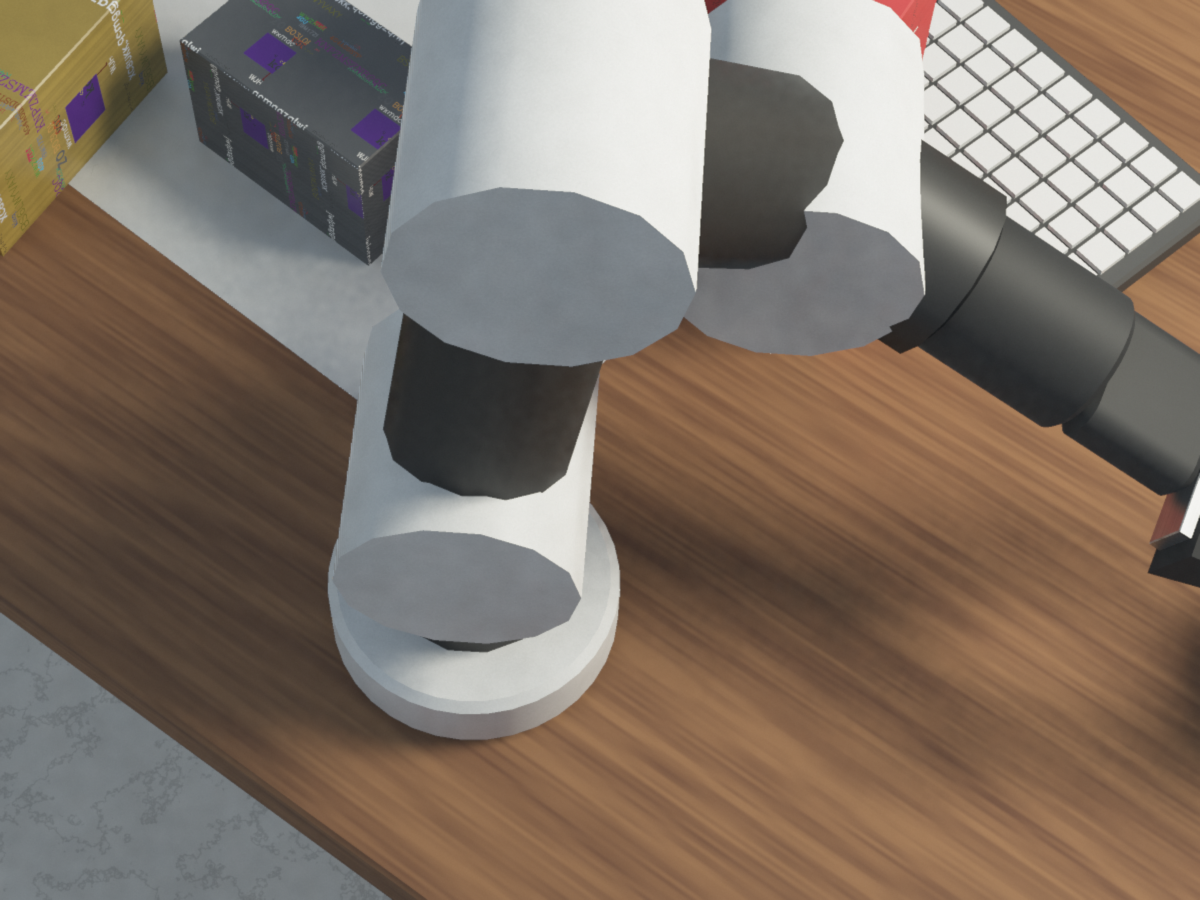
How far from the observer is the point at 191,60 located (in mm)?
1066

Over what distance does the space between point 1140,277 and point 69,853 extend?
1.139 m

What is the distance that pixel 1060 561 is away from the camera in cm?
102.3

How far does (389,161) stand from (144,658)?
24.9 cm

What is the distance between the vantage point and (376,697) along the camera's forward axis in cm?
96.7

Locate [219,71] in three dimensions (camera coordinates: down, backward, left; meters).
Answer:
(-0.173, -1.053, 0.174)

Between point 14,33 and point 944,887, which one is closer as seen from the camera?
point 944,887

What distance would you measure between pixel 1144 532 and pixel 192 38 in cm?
48.9

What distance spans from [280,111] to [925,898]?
44.7cm

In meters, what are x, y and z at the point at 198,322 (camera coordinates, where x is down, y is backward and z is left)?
(-0.060, -1.073, 0.187)

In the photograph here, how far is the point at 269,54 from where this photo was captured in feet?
3.464

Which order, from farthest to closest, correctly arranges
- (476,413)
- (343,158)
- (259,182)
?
(259,182) → (343,158) → (476,413)

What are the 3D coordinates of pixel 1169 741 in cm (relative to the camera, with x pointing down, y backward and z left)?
(12.4, -98.1, -24.3)

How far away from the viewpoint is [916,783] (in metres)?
0.968

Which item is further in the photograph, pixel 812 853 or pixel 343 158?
pixel 343 158

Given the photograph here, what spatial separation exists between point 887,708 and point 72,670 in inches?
45.38

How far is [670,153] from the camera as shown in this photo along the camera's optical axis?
2.225ft

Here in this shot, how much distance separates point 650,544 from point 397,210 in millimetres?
375

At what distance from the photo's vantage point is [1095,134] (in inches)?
44.21

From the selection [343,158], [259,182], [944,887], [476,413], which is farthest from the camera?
[259,182]

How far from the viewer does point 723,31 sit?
85.0cm

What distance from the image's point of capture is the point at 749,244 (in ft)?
2.571
